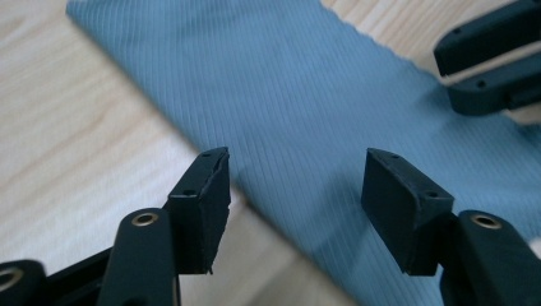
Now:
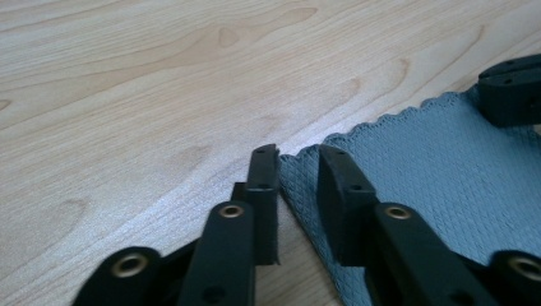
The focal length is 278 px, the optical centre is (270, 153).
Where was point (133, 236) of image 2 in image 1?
out of view
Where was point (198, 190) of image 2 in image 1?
[16, 42]
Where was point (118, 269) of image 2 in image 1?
on the gripper
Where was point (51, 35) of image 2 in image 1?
out of view
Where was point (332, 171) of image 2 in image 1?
on the gripper
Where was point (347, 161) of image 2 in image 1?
on the gripper
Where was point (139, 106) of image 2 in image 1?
out of view
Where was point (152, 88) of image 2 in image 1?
out of view
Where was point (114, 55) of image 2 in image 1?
out of view
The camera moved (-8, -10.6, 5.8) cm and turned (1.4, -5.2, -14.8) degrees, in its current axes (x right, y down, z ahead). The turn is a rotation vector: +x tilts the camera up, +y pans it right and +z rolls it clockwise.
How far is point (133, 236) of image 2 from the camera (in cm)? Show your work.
Same point in image 1: out of view, so can't triangulate
Estimated depth ≈ 10.1 cm
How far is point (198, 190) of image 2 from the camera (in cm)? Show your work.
Same point in image 1: (16, 42)
Lens distortion: small
With the camera's turn undone = (16, 42) rotated by (-1.4, 5.2, 14.8) degrees = (93, 4)
Parallax in y = 4 - 190 = -186 px
Pixels from centre = 4 - 153 = -149 px
Depth = (focal length × move down - pixels from centre × move ahead) / parallax = (278 × (-10.6) - (-149) × 5.8) / (-186) = (-2946.8 - (-864.2)) / (-186) = -2082.6 / (-186) = 11.2 cm
